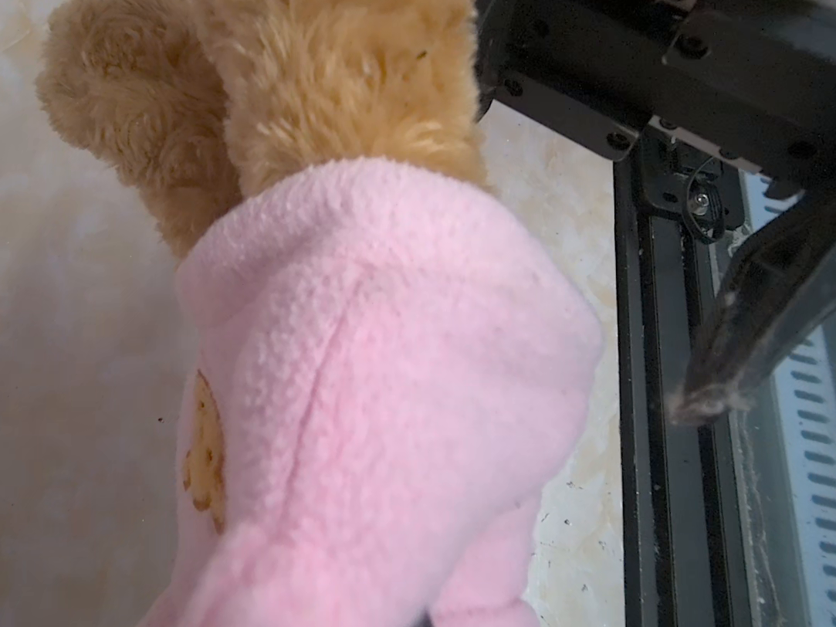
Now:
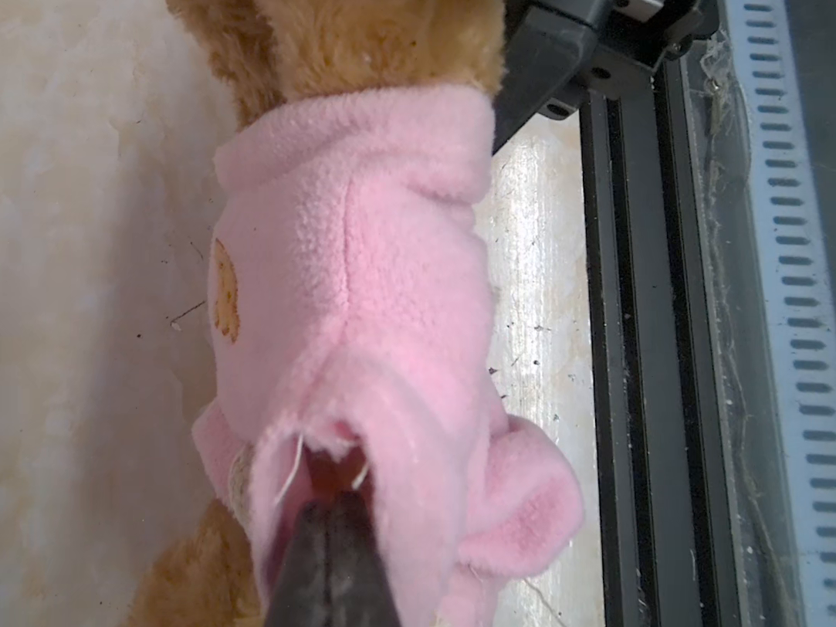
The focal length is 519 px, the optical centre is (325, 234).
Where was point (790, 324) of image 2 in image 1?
[818, 525]
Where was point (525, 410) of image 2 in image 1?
[554, 575]
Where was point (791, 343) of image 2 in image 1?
[820, 545]
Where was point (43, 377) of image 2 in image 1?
[50, 447]
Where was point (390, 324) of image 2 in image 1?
moved
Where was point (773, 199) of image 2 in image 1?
[796, 392]
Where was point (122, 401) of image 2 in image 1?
[129, 490]
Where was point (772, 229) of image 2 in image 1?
[797, 422]
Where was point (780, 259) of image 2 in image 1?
[805, 454]
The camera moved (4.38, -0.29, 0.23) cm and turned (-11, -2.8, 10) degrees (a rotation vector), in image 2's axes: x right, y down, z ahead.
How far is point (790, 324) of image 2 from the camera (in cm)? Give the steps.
Match in image 1: (818, 525)
Lens distortion: small, but non-square pixels can throw off triangulation
Estimated depth ≈ 28.6 cm
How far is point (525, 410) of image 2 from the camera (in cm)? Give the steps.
Match in image 1: (554, 575)
Lens distortion: small, but non-square pixels can throw off triangulation
Estimated depth ≈ 28.2 cm
